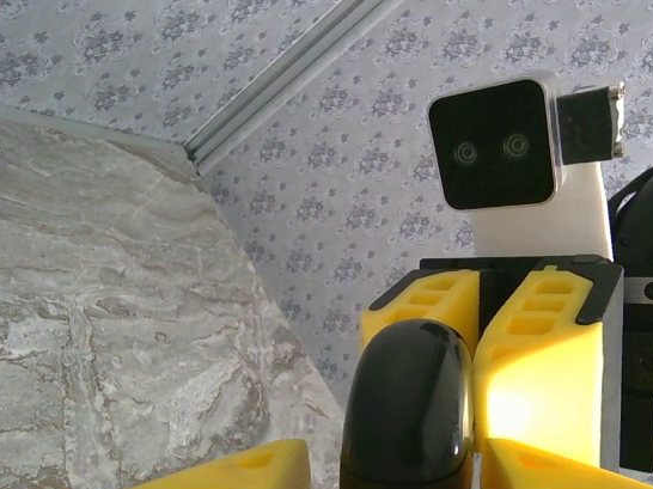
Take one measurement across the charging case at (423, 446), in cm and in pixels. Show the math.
Real size ≈ 2.1 cm
Edges: (342, 446), (473, 446)
Size in pixels = 473 − 342 = 131 px
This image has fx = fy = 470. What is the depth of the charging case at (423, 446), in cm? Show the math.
Depth = focal length × real size ÷ size in pixels = 470 × 2.1 ÷ 131 = 7.5 cm
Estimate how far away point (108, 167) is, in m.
0.550
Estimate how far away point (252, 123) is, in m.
0.756
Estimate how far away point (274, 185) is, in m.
0.764
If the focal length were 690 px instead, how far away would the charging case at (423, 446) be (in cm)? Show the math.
Depth = focal length × real size ÷ size in pixels = 690 × 2.1 ÷ 131 = 11.1 cm
